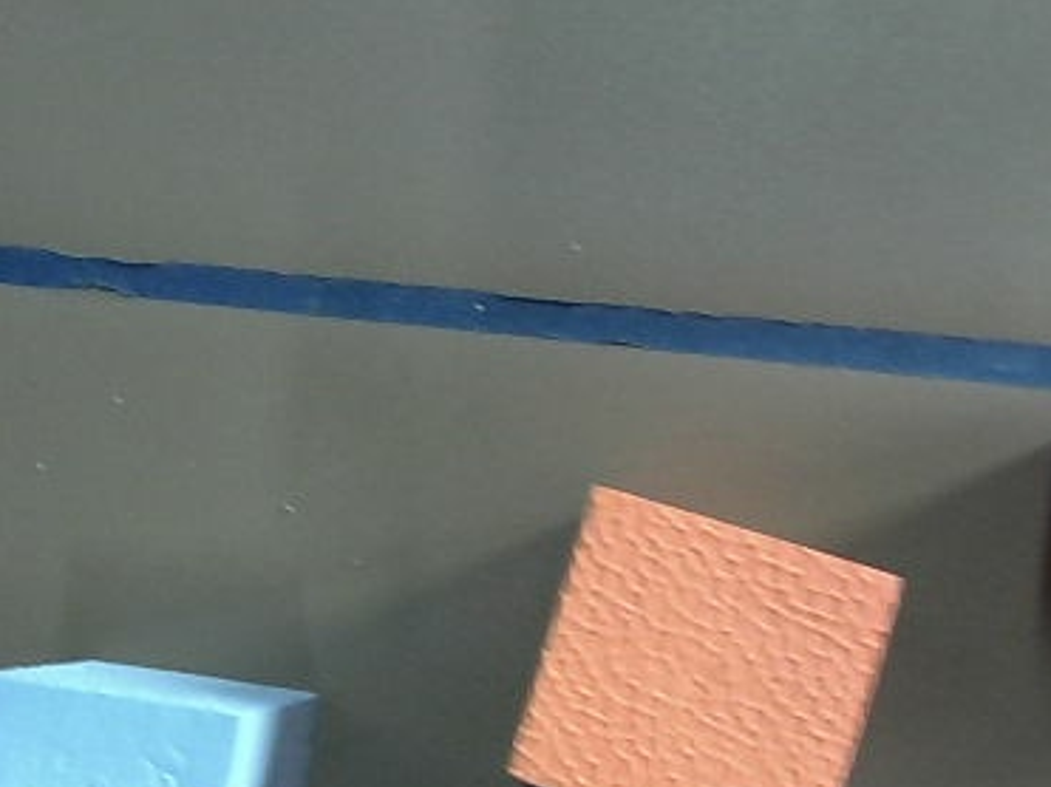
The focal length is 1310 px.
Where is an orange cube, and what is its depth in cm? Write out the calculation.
Position in the image: (712, 655)
Endpoints: (551, 634), (862, 729)
Span in the image = sqrt((862 - 551)^2 + (729 - 634)^2) = 325 px
Real span: about 6.1 cm
Depth = focal length * real span / span in the image = 1310 * 6.1 / 325 = 24.6 cm
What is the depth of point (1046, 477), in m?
0.30
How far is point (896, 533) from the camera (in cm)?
30.4
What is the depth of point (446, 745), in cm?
31.7
